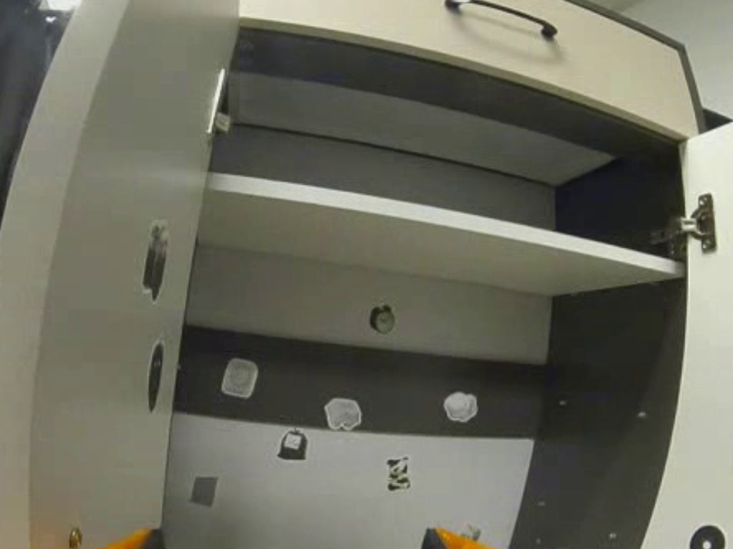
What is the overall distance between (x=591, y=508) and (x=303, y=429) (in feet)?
1.183

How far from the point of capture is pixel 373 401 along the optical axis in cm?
62.3

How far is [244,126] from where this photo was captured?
627 mm

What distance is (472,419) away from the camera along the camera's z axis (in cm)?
64.4

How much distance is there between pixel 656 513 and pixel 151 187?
0.518m

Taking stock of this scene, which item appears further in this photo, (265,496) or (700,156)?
(265,496)

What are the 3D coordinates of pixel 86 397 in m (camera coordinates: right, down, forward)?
(-0.074, 0.037, 0.123)

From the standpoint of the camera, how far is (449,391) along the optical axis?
64.0cm

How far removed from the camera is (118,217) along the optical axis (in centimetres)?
13.5

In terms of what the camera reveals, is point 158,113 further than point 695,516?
No

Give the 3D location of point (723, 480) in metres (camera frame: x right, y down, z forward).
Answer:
(0.316, 0.189, 0.346)

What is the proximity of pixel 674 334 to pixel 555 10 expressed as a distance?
36.5cm

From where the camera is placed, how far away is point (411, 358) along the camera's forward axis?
0.633 metres

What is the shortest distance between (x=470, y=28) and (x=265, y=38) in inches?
6.74

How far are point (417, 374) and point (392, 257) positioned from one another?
0.602 feet

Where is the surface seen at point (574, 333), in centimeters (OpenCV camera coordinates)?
(26.3, 7.9, 62.4)

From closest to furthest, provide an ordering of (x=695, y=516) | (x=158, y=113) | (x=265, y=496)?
(x=158, y=113), (x=695, y=516), (x=265, y=496)

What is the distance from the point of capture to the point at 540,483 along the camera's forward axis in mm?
622

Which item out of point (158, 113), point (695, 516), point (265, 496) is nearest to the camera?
point (158, 113)

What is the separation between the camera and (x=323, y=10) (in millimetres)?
373

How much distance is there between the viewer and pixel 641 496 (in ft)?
1.429

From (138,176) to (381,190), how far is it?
519 millimetres

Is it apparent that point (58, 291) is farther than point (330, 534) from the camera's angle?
No
